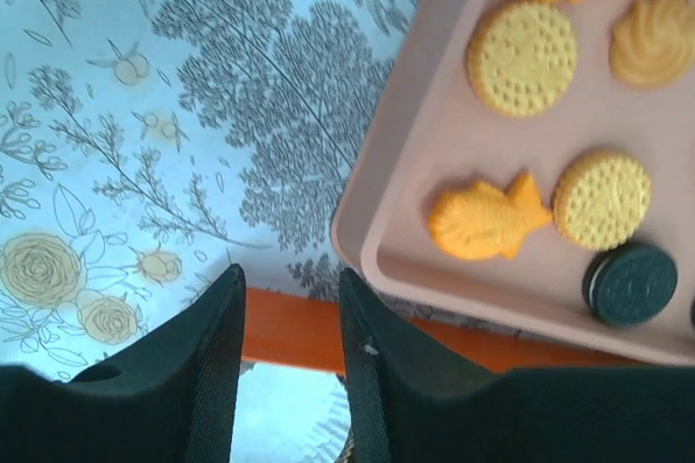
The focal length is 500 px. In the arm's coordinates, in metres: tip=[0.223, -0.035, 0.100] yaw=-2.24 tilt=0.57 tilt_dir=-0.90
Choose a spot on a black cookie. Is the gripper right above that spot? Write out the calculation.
Black cookie: pixel (630, 279)
Where the gripper would land: (266, 189)
Offset right in the picture: about 0.179 m
Offset up in the picture: about -0.044 m
Picture right, in the arm's axes = (cos(yaw), sin(yaw)) = (cos(-2.24), sin(-2.24)) = (-0.620, -0.784)
Picture up, in the arm's axes = (-sin(yaw), cos(yaw)) = (0.784, -0.620)
Move = offset right * picture right + offset up * picture up = 0.179 * (-0.620, -0.784) + (-0.044) * (0.784, -0.620) = (-0.145, -0.113) m
Target = tip + move = (0.223, -0.035) + (-0.145, -0.113) = (0.078, -0.148) m
Distance to move = sqrt((-0.145)^2 + (-0.113)^2) = 0.184 m
Lined up (within 0.02 m)? 0.184 >= 0.02, so no
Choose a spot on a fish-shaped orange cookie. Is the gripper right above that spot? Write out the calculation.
Fish-shaped orange cookie: pixel (482, 217)
Where the gripper would land: (266, 189)
Offset right in the picture: about 0.093 m
Offset up in the picture: about -0.006 m
Picture right, in the arm's axes = (cos(yaw), sin(yaw)) = (cos(-2.24), sin(-2.24)) = (-0.620, -0.784)
Picture up, in the arm's axes = (-sin(yaw), cos(yaw)) = (0.784, -0.620)
Move = offset right * picture right + offset up * picture up = 0.093 * (-0.620, -0.784) + (-0.006) * (0.784, -0.620) = (-0.062, -0.069) m
Target = tip + move = (0.223, -0.035) + (-0.062, -0.069) = (0.161, -0.104) m
Distance to move = sqrt((-0.062)^2 + (-0.069)^2) = 0.093 m
Lined up (within 0.02 m)? 0.093 >= 0.02, so no
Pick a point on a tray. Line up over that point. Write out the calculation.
Tray: pixel (441, 141)
Where the gripper would land: (266, 189)
Offset right in the picture: about 0.077 m
Offset up in the picture: about 0.025 m
Picture right, in the arm's axes = (cos(yaw), sin(yaw)) = (cos(-2.24), sin(-2.24)) = (-0.620, -0.784)
Picture up, in the arm's axes = (-sin(yaw), cos(yaw)) = (0.784, -0.620)
Move = offset right * picture right + offset up * picture up = 0.077 * (-0.620, -0.784) + 0.025 * (0.784, -0.620) = (-0.028, -0.076) m
Target = tip + move = (0.223, -0.035) + (-0.028, -0.076) = (0.195, -0.111) m
Distance to move = sqrt((-0.028)^2 + (-0.076)^2) = 0.081 m
Lined up already (within 0.02 m)? 0.081 >= 0.02, so no
